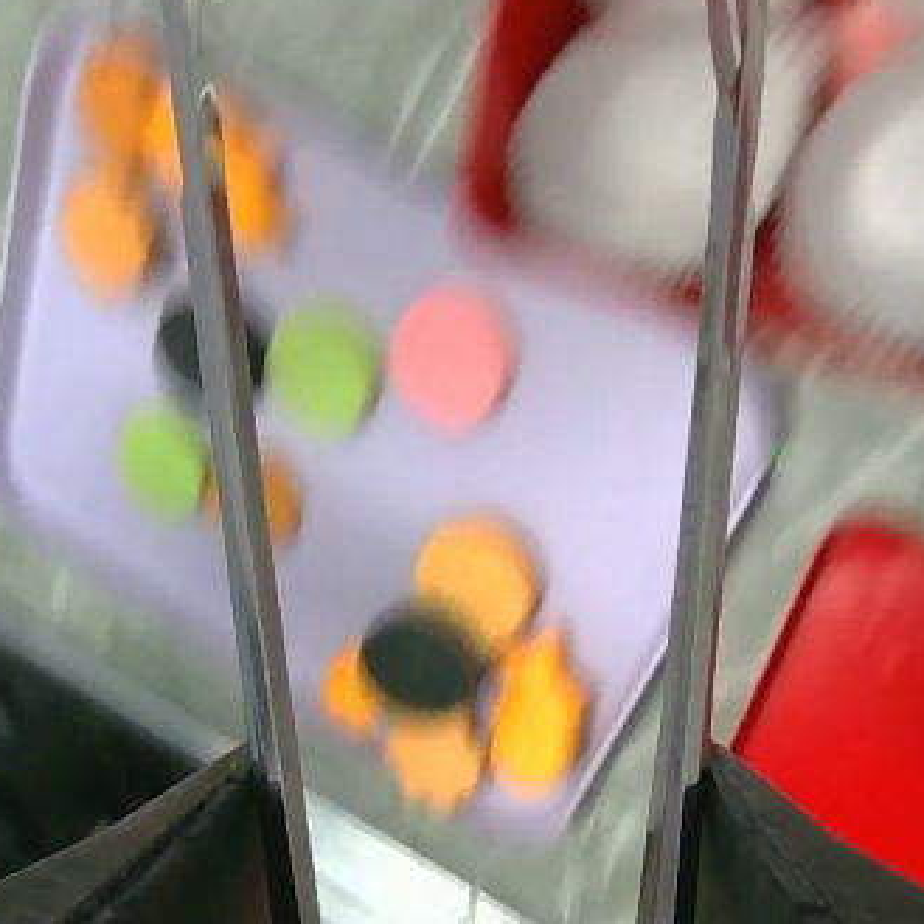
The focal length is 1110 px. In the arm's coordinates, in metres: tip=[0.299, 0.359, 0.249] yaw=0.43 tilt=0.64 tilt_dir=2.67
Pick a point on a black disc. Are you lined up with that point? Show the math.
Black disc: pixel (428, 669)
Where the gripper would land if lowered straight down: (827, 429)
Gap right in the picture ≈ -0.131 m
Gap up in the picture ≈ -0.095 m
Picture right, in the arm's axes = (cos(yaw), sin(yaw)) = (cos(0.43), sin(0.43)) = (0.909, 0.417)
Picture up, in the arm's axes = (-sin(yaw), cos(yaw)) = (-0.417, 0.909)
Move = gap right × picture right + gap up × picture up = -0.131 × (0.909, 0.417) + (-0.095) × (-0.417, 0.909) = (-0.079, -0.141) m
Target = tip + move = (0.299, 0.359) + (-0.079, -0.141) = (0.220, 0.218) m
Length of the move = √((-0.079)² + (-0.141)²) = 0.162 m
Lined up (within 0.02 m)? 0.162 ≥ 0.02, so no
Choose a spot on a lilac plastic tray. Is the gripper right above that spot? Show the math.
Lilac plastic tray: pixel (577, 459)
Where the gripper would land if lowered straight down: (827, 429)
Gap right in the picture ≈ -0.082 m
Gap up in the picture ≈ -0.016 m
Picture right, in the arm's axes = (cos(yaw), sin(yaw)) = (cos(0.43), sin(0.43)) = (0.909, 0.417)
Picture up, in the arm's axes = (-sin(yaw), cos(yaw)) = (-0.417, 0.909)
Move = gap right × picture right + gap up × picture up = -0.082 × (0.909, 0.417) + (-0.016) × (-0.417, 0.909) = (-0.068, -0.049) m
Target = tip + move = (0.299, 0.359) + (-0.068, -0.049) = (0.231, 0.310) m
Length of the move = √((-0.068)² + (-0.049)²) = 0.084 m
Lined up (within 0.02 m)? 0.084 ≥ 0.02, so no
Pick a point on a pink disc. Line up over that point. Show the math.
Pink disc: pixel (453, 352)
Where the gripper would land if lowered straight down: (827, 429)
Gap right in the picture ≈ -0.126 m
Gap up in the picture ≈ 0.018 m
Picture right, in the arm's axes = (cos(yaw), sin(yaw)) = (cos(0.43), sin(0.43)) = (0.909, 0.417)
Picture up, in the arm's axes = (-sin(yaw), cos(yaw)) = (-0.417, 0.909)
Move = gap right × picture right + gap up × picture up = -0.126 × (0.909, 0.417) + 0.018 × (-0.417, 0.909) = (-0.122, -0.036) m
Target = tip + move = (0.299, 0.359) + (-0.122, -0.036) = (0.177, 0.323) m
Length of the move = √((-0.122)² + (-0.036)²) = 0.127 m
Already lined up (within 0.02 m)? 0.127 ≥ 0.02, so no
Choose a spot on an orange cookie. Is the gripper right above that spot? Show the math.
Orange cookie: pixel (478, 571)
Where the gripper would land if lowered straight down: (827, 429)
Gap right in the picture ≈ -0.115 m
Gap up in the picture ≈ -0.059 m
Picture right, in the arm's axes = (cos(yaw), sin(yaw)) = (cos(0.43), sin(0.43)) = (0.909, 0.417)
Picture up, in the arm's axes = (-sin(yaw), cos(yaw)) = (-0.417, 0.909)
Move = gap right × picture right + gap up × picture up = -0.115 × (0.909, 0.417) + (-0.059) × (-0.417, 0.909) = (-0.080, -0.102) m
Target = tip + move = (0.299, 0.359) + (-0.080, -0.102) = (0.219, 0.257) m
Length of the move = √((-0.080)² + (-0.102)²) = 0.130 m
Lined up (within 0.02 m)? 0.130 ≥ 0.02, so no
